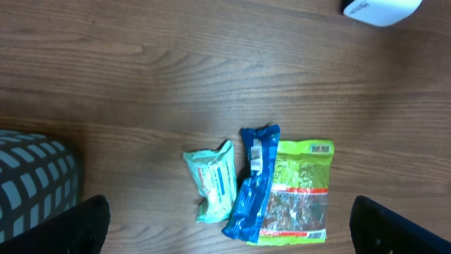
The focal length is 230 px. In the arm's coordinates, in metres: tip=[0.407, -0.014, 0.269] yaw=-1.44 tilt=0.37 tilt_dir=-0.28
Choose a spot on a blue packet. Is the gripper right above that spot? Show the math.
Blue packet: at (261, 140)
Going straight down, the gripper lands at: (198, 129)
Error right in the picture ≈ 0.093 m
Error up in the picture ≈ -0.014 m
Picture right, in the arm's axes = (cos(yaw), sin(yaw)) = (cos(-1.44), sin(-1.44)) = (0.130, -0.991)
Picture up, in the arm's axes = (-sin(yaw), cos(yaw)) = (0.991, 0.130)
Move = error right * picture right + error up * picture up = 0.093 * (0.130, -0.991) + (-0.014) * (0.991, 0.130) = (-0.002, -0.094) m
Target = tip + move = (0.407, -0.014) + (-0.002, -0.094) = (0.405, -0.108) m
Distance to move = sqrt((-0.002)^2 + (-0.094)^2) = 0.094 m
Lined up (within 0.02 m)? 0.094 >= 0.02, so no
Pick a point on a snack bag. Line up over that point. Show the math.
Snack bag: at (210, 163)
Going straight down, the gripper lands at: (198, 129)
Error right in the picture ≈ 0.016 m
Error up in the picture ≈ -0.047 m
Picture right, in the arm's axes = (cos(yaw), sin(yaw)) = (cos(-1.44), sin(-1.44)) = (0.130, -0.991)
Picture up, in the arm's axes = (-sin(yaw), cos(yaw)) = (0.991, 0.130)
Move = error right * picture right + error up * picture up = 0.016 * (0.130, -0.991) + (-0.047) * (0.991, 0.130) = (-0.044, -0.022) m
Target = tip + move = (0.407, -0.014) + (-0.044, -0.022) = (0.363, -0.036) m
Distance to move = sqrt((-0.044)^2 + (-0.022)^2) = 0.049 m
Lined up to begin with (within 0.02 m)? 0.049 >= 0.02, so no
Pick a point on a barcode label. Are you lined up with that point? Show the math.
Barcode label: at (315, 235)
Going straight down, the gripper lands at: (198, 129)
Error right in the picture ≈ 0.196 m
Error up in the picture ≈ -0.180 m
Picture right, in the arm's axes = (cos(yaw), sin(yaw)) = (cos(-1.44), sin(-1.44)) = (0.130, -0.991)
Picture up, in the arm's axes = (-sin(yaw), cos(yaw)) = (0.991, 0.130)
Move = error right * picture right + error up * picture up = 0.196 * (0.130, -0.991) + (-0.180) * (0.991, 0.130) = (-0.153, -0.218) m
Target = tip + move = (0.407, -0.014) + (-0.153, -0.218) = (0.254, -0.232) m
Distance to move = sqrt((-0.153)^2 + (-0.218)^2) = 0.266 m
Lined up (within 0.02 m)? 0.266 >= 0.02, so no
